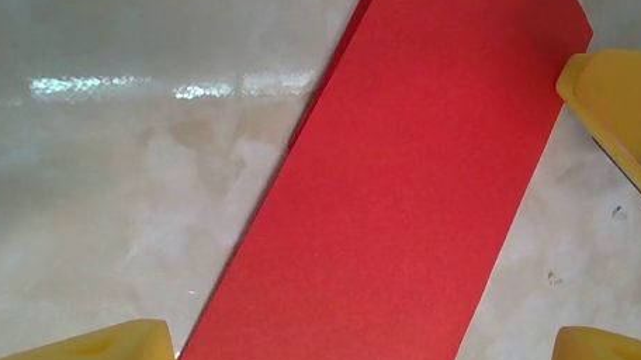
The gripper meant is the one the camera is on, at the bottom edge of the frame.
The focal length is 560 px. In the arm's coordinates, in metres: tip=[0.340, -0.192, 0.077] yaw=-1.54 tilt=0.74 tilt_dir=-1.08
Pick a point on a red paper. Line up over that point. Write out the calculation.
Red paper: at (319, 355)
Spot straight below the gripper: (208, 252)
Offset right in the picture ≈ 0.034 m
Offset up in the picture ≈ -0.040 m
Picture right, in the arm's axes = (cos(yaw), sin(yaw)) = (cos(-1.54), sin(-1.54)) = (0.031, -1.000)
Picture up, in the arm's axes = (-sin(yaw), cos(yaw)) = (1.000, 0.031)
Move = offset right × picture right + offset up × picture up = 0.034 × (0.031, -1.000) + (-0.040) × (1.000, 0.031) = (-0.039, -0.035) m
Target = tip + move = (0.340, -0.192) + (-0.039, -0.035) = (0.301, -0.227) m
Distance to move = √((-0.039)² + (-0.035)²) = 0.052 m
Lined up before the move (within 0.02 m)? 0.052 ≥ 0.02, so no
